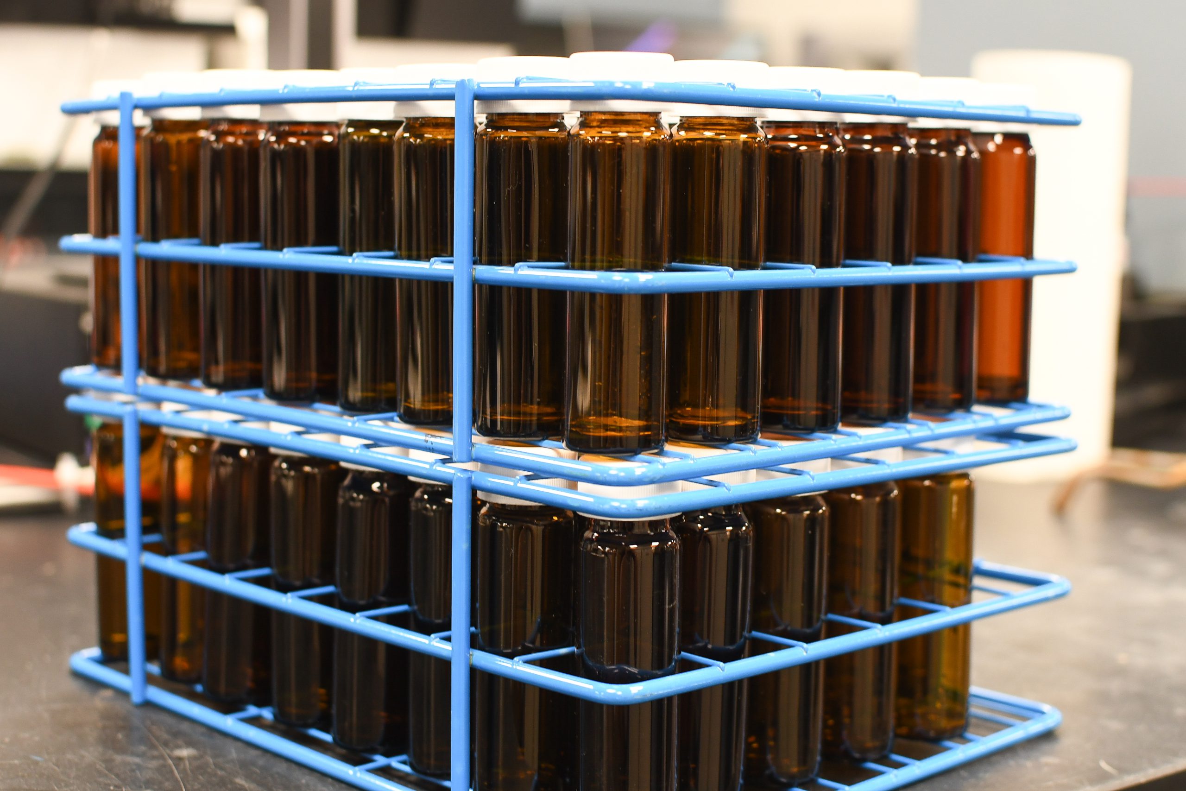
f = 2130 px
Could you check if the white bottle cap near 625,489 is closer to the camera than 440 millimetres?
Answer: No
Is the separation between the surface at 837,388 and the camera under 1000 millimetres?
Answer: Yes
Distance of the amber glass bottle near 513,240 from the lens, in mm?
Answer: 562
depth from camera for the surface at 328,186
Measure in mm.
Answer: 626
What is the Euclidean distance between the amber glass bottle near 513,240 and the white bottle cap near 625,489, in mm?
Answer: 73
Could you check if the surface at 949,148 is closer to the camera than 300 millimetres?
Answer: No
